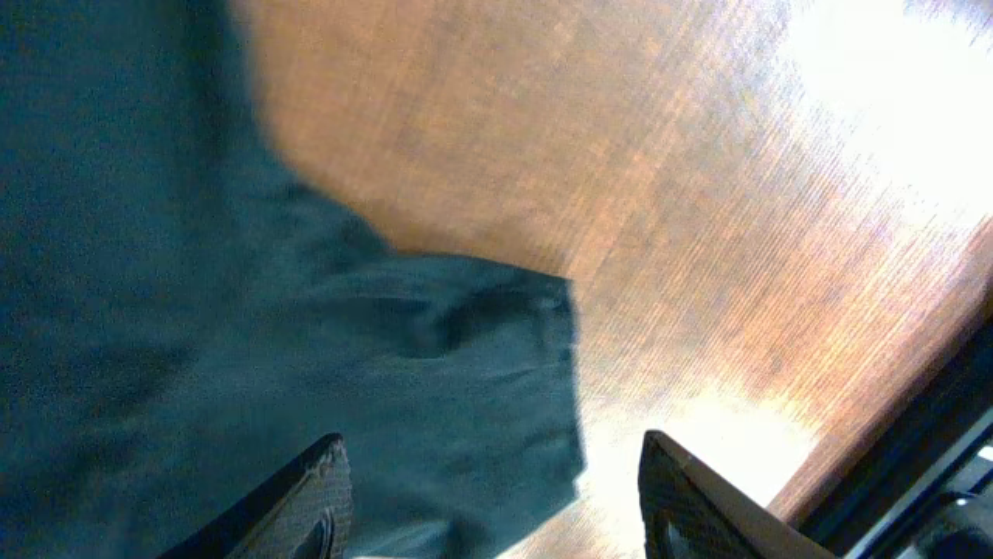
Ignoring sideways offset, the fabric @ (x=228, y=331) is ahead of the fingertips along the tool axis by 5 centimetres.
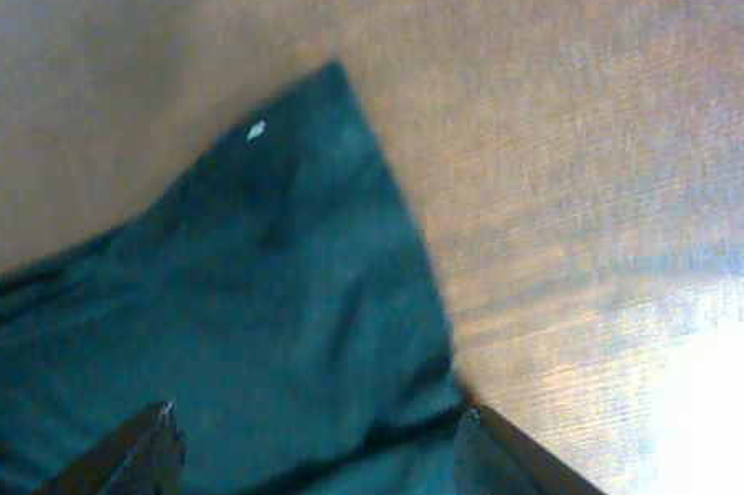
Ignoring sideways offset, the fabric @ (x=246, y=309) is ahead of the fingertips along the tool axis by 13 centimetres.
